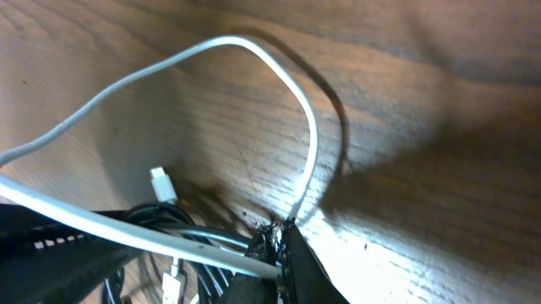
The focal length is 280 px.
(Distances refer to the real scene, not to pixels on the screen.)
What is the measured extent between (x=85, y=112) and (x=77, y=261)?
12.6 cm

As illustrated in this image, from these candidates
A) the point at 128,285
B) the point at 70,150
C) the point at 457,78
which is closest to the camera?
the point at 457,78

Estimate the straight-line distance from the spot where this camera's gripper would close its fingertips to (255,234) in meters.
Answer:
0.04

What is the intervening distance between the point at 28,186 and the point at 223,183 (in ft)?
1.06

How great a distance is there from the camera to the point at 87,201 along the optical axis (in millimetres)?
237

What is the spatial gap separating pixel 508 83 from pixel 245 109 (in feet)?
0.30

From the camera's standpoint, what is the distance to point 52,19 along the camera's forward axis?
23.0 cm

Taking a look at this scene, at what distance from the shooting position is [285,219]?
0.12 m

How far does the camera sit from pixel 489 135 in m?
0.08

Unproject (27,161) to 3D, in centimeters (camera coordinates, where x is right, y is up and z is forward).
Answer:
(-28.0, -1.3, 31.6)

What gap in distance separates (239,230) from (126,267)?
13.1 cm

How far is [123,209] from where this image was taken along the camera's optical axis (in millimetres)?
201

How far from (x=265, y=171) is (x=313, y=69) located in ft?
0.16

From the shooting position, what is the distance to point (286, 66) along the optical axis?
0.11 metres

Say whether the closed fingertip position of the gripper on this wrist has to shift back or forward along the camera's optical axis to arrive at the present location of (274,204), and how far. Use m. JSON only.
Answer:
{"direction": "forward", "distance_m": 0.029}

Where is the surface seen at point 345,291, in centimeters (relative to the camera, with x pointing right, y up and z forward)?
(3.1, -5.7, 11.0)

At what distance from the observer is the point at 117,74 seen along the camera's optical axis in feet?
0.60

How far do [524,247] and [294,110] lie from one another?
0.273 ft

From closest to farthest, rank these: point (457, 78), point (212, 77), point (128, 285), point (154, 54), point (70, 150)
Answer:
point (457, 78) < point (212, 77) < point (154, 54) < point (128, 285) < point (70, 150)

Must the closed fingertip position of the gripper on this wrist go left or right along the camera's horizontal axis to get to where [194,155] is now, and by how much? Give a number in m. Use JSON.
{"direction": "left", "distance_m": 0.040}

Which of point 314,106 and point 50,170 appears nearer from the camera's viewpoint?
point 314,106

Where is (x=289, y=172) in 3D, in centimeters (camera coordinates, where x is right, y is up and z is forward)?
(0.9, -0.9, 11.7)

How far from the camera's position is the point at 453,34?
0.261 ft

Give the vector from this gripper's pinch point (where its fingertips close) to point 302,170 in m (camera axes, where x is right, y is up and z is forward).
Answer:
(0.014, 0.027, 0.019)

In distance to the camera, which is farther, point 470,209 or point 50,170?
point 50,170

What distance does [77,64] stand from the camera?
215 millimetres

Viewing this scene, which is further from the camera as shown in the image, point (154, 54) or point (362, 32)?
point (154, 54)
